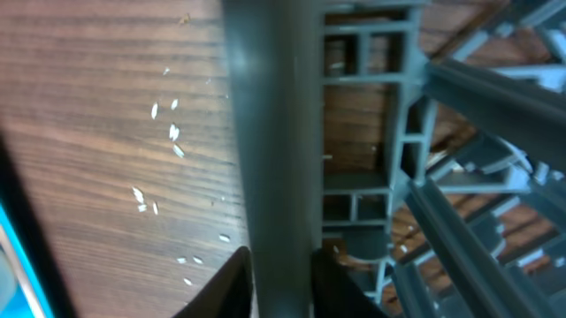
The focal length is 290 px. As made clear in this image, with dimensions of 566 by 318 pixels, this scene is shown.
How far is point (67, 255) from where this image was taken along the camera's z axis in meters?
0.202

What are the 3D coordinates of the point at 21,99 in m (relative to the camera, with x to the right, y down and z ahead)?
(-0.139, -0.031, 0.152)

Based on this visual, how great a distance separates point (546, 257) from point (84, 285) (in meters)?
0.309

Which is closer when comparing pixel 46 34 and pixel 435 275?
pixel 46 34

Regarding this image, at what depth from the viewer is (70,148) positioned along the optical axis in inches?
6.42

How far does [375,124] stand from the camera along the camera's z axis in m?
0.140

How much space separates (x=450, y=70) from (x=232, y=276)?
10.6 centimetres

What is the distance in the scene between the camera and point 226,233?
0.179 m

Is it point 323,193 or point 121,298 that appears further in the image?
point 121,298

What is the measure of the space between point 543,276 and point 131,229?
9.92 inches

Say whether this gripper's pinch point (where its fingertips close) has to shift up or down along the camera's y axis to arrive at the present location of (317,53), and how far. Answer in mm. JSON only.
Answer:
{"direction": "up", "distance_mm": 78}

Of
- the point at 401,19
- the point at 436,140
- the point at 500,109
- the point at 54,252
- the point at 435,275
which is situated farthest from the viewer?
the point at 54,252

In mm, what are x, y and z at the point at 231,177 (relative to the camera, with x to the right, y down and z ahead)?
(-28, 11, 161)

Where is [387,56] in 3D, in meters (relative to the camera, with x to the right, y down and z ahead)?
(0.047, -0.045, 0.125)

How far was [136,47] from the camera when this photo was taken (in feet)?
0.443

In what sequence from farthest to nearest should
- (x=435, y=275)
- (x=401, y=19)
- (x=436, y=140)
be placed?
(x=435, y=275) > (x=436, y=140) > (x=401, y=19)

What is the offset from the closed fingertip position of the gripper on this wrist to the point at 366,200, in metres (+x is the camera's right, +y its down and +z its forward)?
(0.046, -0.012, 0.057)

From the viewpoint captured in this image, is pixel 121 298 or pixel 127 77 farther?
pixel 121 298

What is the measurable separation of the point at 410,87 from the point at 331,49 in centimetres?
3.9

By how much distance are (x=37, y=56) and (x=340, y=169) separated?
0.163 metres

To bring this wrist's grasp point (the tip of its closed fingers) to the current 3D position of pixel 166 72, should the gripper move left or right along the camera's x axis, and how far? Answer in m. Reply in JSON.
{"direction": "left", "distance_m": 0.055}

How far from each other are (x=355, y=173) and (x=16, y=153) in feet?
0.645

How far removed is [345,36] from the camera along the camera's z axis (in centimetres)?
12.1

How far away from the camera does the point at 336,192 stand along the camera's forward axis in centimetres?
14.5

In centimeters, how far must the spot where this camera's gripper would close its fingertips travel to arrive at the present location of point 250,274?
1.3

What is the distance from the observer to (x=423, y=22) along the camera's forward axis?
4.67 inches

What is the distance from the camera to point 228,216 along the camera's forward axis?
6.84 inches
